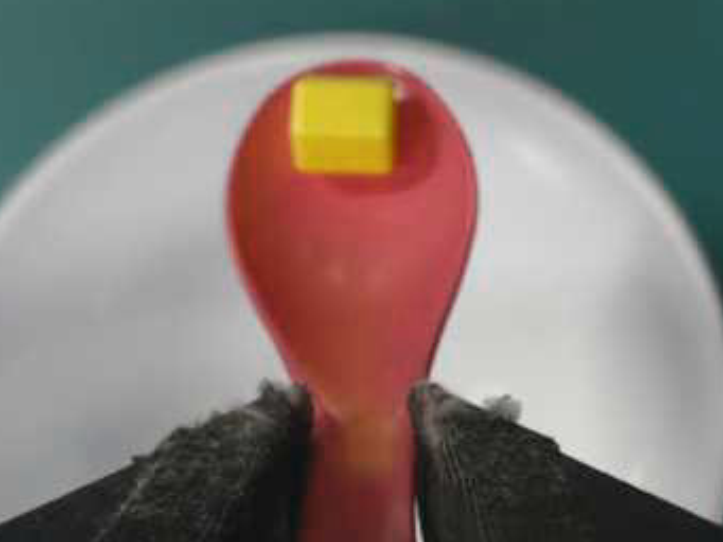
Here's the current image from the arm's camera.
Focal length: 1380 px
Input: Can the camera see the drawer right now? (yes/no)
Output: no
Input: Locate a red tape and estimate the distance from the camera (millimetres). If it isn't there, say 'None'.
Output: None
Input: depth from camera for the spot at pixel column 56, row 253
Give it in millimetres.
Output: 289 mm
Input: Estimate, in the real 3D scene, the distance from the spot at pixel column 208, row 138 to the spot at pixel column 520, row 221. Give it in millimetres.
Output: 69 mm
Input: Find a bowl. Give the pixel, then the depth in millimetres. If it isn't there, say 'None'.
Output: column 94, row 339, 300 mm
